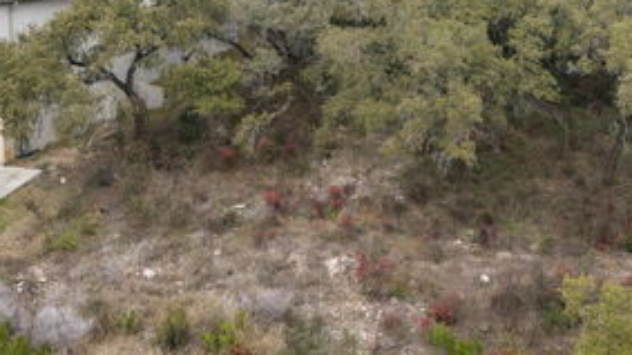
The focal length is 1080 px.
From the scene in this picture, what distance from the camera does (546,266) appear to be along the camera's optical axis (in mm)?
24980

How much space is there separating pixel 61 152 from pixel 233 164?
6387mm

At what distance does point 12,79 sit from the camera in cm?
2888

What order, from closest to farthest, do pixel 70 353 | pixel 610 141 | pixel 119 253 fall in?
pixel 70 353
pixel 119 253
pixel 610 141

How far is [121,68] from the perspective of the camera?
35809 mm

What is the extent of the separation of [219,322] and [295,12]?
12483mm

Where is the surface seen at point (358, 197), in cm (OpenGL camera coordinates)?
(113, -53, -2859)

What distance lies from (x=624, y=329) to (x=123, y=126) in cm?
2038

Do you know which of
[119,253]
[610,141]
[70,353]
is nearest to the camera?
[70,353]

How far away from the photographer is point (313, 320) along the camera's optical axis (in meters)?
22.3

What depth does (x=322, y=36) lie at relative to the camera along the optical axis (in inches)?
1179

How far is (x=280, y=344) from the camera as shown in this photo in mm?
21704

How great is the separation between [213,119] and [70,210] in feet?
18.4

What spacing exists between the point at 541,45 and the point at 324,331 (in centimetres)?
1188

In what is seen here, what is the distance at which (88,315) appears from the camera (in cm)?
2360

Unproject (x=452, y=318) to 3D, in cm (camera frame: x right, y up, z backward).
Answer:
(288, -297, -2270)

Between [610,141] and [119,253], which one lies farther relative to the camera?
[610,141]

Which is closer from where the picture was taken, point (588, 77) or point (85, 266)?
point (85, 266)

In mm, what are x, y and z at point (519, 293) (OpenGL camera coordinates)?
(4443, -2537, -23458)

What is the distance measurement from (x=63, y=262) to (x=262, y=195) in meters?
5.54

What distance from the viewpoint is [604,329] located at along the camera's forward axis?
629 inches

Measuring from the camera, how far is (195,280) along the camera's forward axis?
25.2 metres

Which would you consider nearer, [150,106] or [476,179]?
[476,179]
